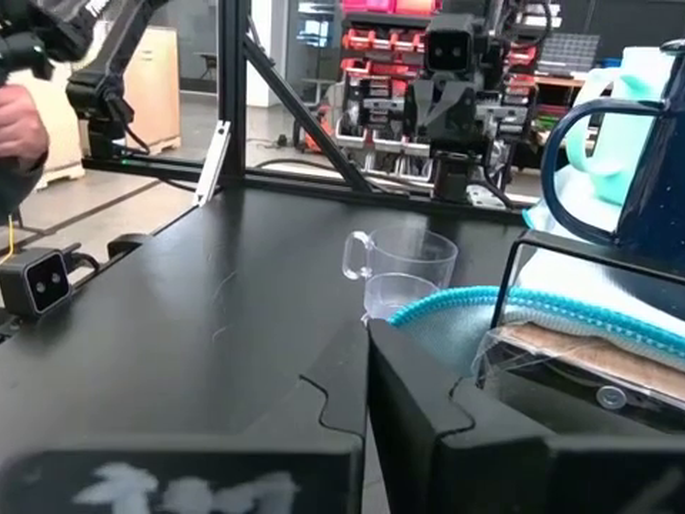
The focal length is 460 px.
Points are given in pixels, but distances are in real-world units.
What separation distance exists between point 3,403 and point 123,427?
8.4 centimetres

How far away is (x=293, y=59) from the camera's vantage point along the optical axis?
15.130ft

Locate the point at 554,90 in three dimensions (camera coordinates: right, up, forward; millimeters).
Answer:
(1517, 1196, 3384)

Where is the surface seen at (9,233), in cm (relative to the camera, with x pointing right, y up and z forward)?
(-178.3, 12.6, 234.7)

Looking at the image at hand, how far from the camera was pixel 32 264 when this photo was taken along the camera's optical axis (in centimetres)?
35.9

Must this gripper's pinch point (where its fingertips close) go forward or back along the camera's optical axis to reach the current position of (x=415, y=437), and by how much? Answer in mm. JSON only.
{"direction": "back", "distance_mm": 42}

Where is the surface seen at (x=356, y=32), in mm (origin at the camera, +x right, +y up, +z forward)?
(62, 1096, 2248)

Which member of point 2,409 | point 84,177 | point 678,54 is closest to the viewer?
point 678,54

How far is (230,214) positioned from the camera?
2.095ft

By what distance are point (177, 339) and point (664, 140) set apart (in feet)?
1.11

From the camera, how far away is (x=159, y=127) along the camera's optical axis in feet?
11.59

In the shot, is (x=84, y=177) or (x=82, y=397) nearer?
(x=82, y=397)

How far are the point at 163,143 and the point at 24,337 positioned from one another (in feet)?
11.76

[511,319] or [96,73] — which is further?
[96,73]

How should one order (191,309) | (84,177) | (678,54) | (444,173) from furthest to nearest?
(84,177) > (444,173) > (191,309) > (678,54)

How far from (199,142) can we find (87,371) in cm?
393.1

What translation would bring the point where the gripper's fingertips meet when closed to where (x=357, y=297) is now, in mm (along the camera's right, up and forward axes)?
(10, -22, 354)

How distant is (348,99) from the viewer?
2417 millimetres

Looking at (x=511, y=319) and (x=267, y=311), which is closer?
(x=511, y=319)

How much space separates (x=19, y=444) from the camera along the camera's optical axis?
260 millimetres

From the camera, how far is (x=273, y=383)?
0.34 metres

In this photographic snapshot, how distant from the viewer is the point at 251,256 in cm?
52.5

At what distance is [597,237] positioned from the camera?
0.638ft

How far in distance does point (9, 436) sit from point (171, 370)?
0.10 meters

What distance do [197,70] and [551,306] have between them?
4808mm

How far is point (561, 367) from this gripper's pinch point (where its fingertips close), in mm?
71

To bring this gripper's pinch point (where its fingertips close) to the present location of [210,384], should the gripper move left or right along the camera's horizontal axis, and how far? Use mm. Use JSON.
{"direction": "left", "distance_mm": 100}
